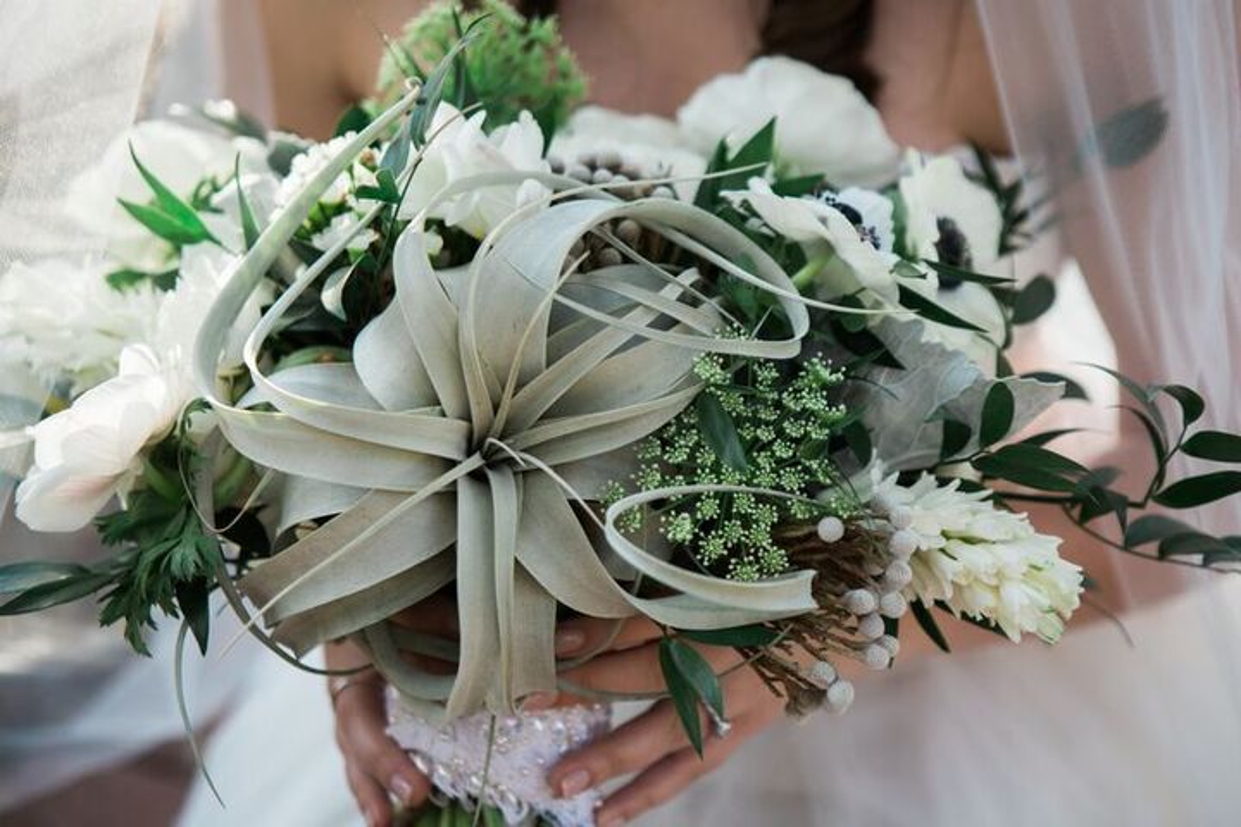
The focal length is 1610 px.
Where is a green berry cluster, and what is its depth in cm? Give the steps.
Pixel: (747, 453)
Opposite edges: (681, 548), (816, 359)
Size in the image = sqrt((816 - 681)^2 + (548 - 359)^2) = 232 px
True size ≈ 6.8 cm
Distance from the camera = focal length * true size / size in the image = 1610 * 6.8 / 232 = 47.2 cm
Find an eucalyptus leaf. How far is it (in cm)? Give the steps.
Pixel: (681, 696)
Opposite edges: (661, 640), (700, 755)
Size in the image = sqrt((700 - 661)^2 + (755 - 640)^2) = 121 px
True size ≈ 3.7 cm
Distance from the camera = focal length * true size / size in the image = 1610 * 3.7 / 121 = 49.2 cm
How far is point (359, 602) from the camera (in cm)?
47.9
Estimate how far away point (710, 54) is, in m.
0.817
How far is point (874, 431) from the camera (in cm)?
51.5
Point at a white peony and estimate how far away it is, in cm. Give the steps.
Pixel: (800, 121)
Opposite edges: (697, 92), (898, 150)
Size in the image = sqrt((898 - 697)^2 + (150 - 92)^2) = 209 px
True size ≈ 8.2 cm
Distance from the camera = focal length * true size / size in the image = 1610 * 8.2 / 209 = 63.2 cm
